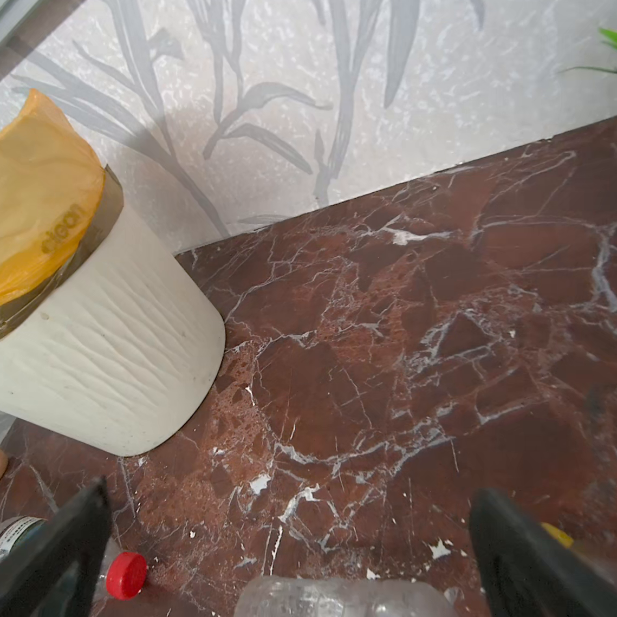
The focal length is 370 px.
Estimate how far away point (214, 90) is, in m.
0.49
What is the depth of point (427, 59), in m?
0.41
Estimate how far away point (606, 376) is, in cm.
25.3
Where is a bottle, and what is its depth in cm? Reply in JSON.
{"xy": [274, 595], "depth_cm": 22.5}
